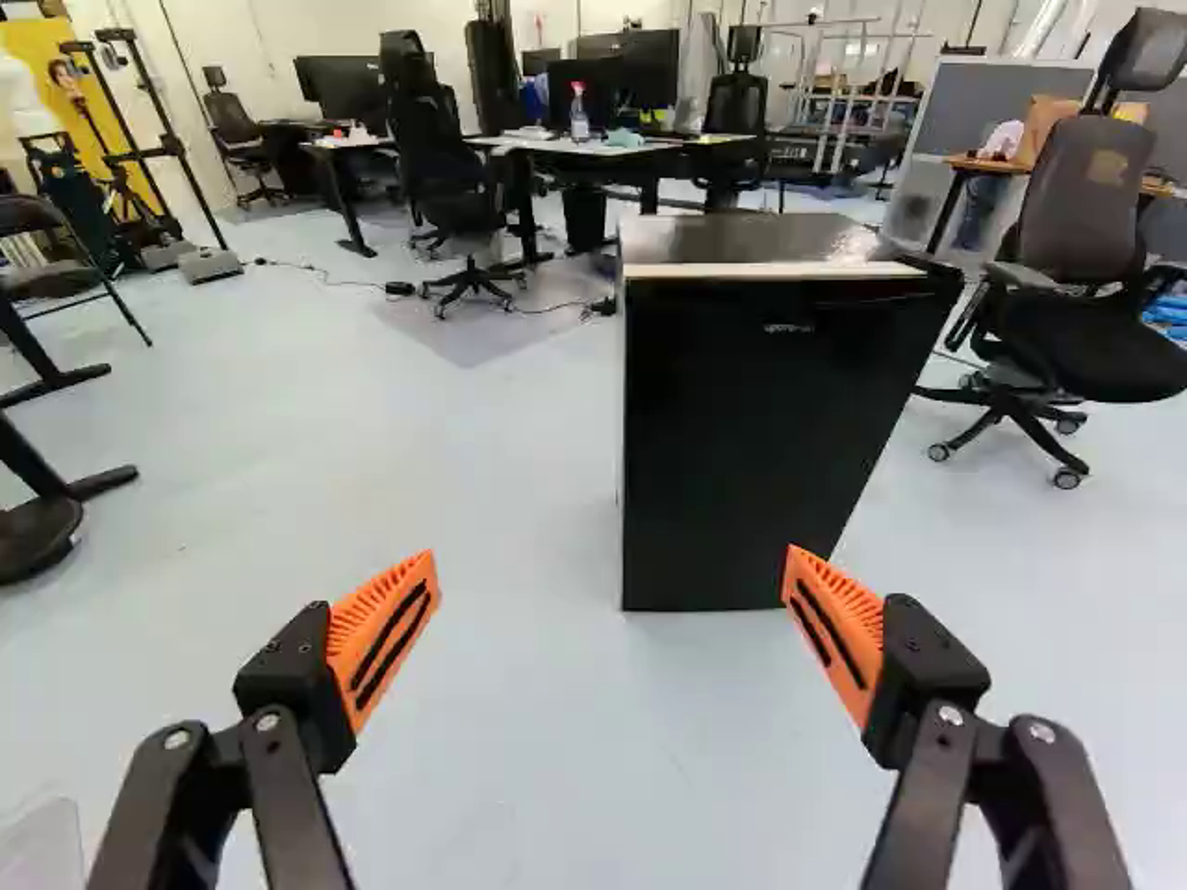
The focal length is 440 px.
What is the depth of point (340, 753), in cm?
11.7
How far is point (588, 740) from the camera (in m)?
0.869
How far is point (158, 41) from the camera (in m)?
3.741
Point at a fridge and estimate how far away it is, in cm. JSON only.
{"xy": [789, 418], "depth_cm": 72.8}
